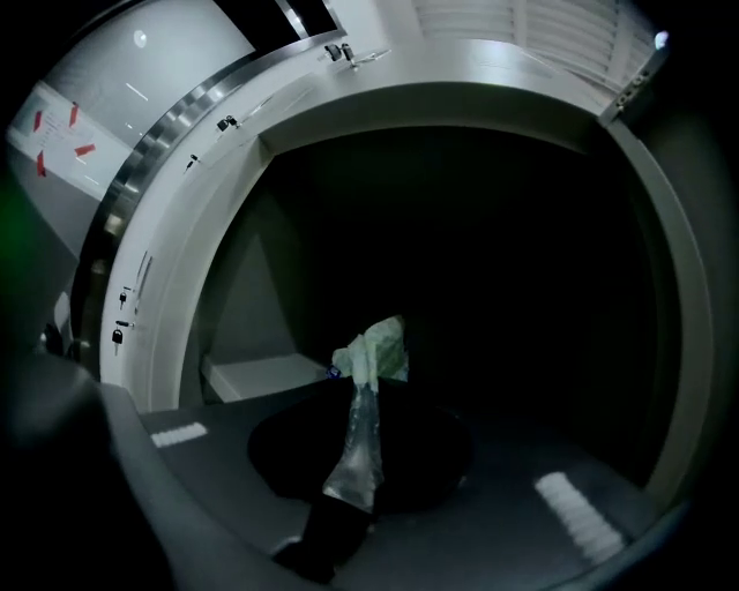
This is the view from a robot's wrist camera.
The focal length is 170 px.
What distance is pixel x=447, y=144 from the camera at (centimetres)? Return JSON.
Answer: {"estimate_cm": 8.8}
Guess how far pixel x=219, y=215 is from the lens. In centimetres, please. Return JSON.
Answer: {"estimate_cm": 10.5}
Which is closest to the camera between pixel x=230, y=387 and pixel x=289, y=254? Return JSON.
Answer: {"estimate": "pixel x=230, y=387"}
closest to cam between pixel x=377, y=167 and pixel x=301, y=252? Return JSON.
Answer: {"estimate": "pixel x=377, y=167"}
